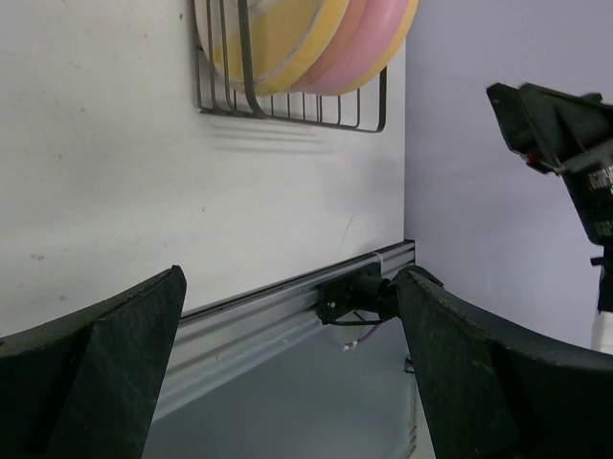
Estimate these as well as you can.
Looking at this photo, what's the depth of the point at (x=278, y=116) (millimetres)? Answer in JSON. Answer: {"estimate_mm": 496}
Estimate the distance between the camera and the point at (x=46, y=18). Use millimetres. Answer in JSON. Answer: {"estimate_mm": 289}
Tell me if the point at (x=588, y=285) is beyond 400 millimeters from the camera. Answer in JSON. Answer: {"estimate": true}
If you stretched a string from the point at (x=278, y=116) straight to the point at (x=453, y=422), how long would it be (millimetres)? Answer in JSON. Answer: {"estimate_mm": 455}
What's the difference between how far the point at (x=210, y=161) is and how far the point at (x=106, y=303) is from the camera (millimetres)? Answer in JSON. Answer: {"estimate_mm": 317}
